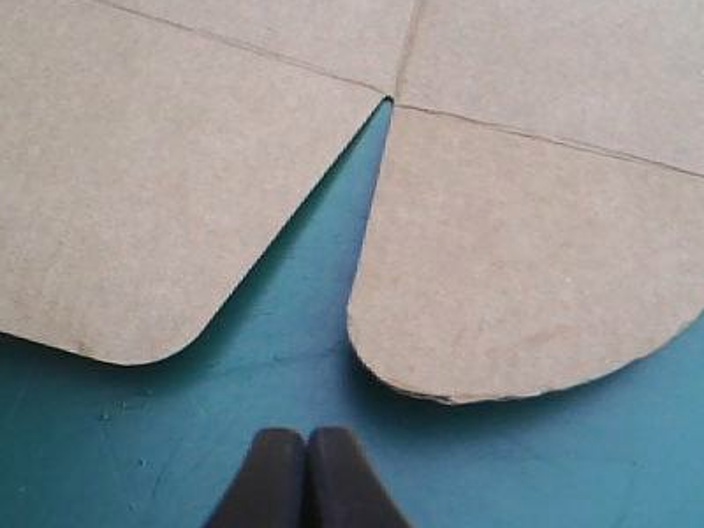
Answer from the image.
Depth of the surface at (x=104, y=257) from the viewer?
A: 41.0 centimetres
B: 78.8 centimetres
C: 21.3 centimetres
C
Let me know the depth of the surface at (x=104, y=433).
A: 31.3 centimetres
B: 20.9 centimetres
B
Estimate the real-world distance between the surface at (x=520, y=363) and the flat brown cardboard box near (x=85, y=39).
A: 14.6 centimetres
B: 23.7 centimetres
A
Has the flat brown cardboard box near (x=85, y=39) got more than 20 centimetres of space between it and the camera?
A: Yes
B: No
A
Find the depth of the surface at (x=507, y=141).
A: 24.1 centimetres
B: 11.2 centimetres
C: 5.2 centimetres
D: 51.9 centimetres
A
